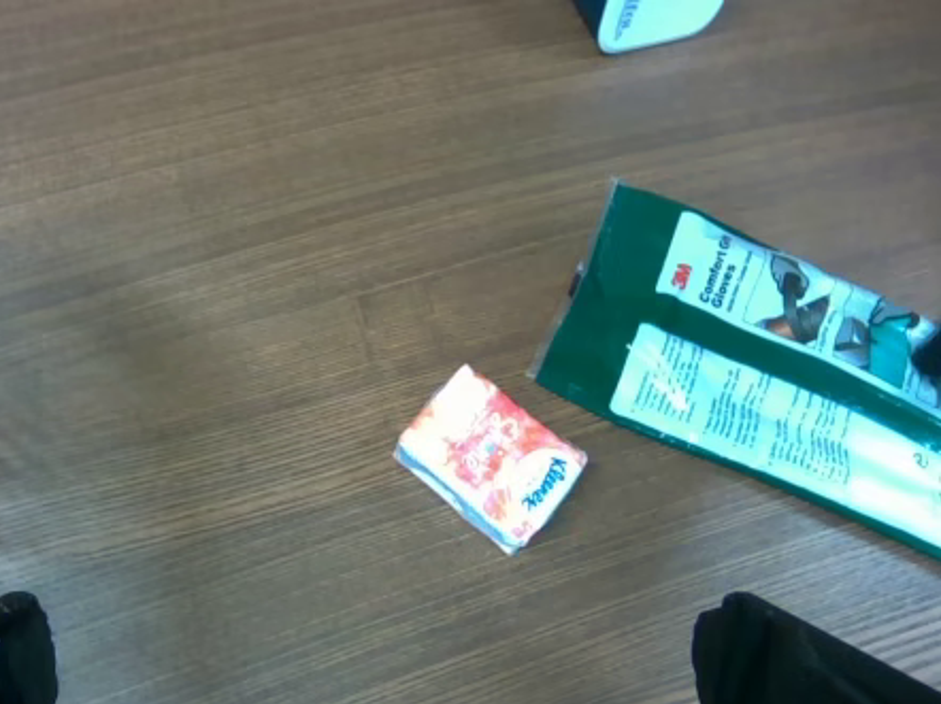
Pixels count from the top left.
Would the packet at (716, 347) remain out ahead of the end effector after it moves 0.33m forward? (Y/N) N
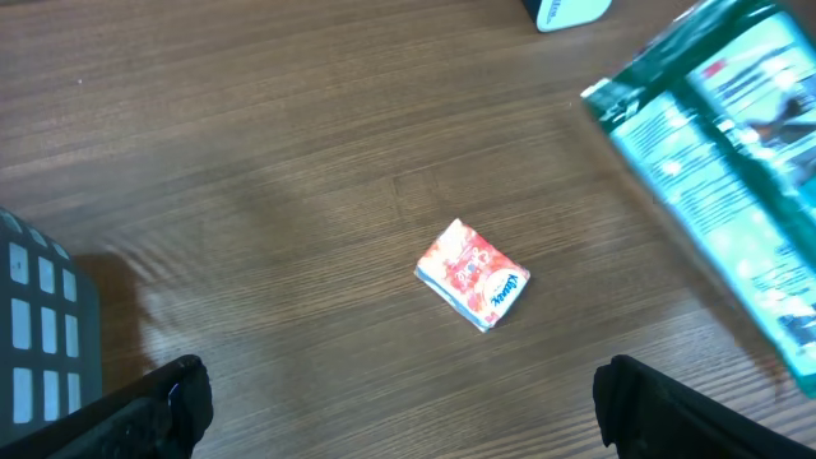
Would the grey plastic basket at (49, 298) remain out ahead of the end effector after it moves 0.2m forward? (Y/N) N
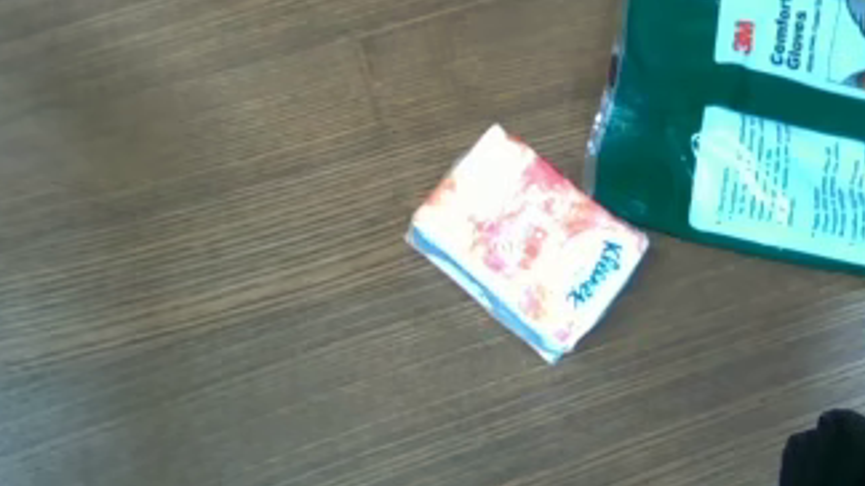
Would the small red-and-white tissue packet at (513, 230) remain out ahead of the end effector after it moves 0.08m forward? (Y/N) Y
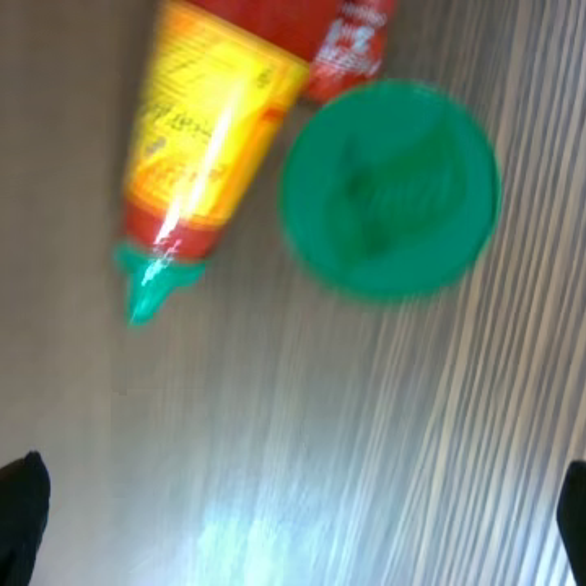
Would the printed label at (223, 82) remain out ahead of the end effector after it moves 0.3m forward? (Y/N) N
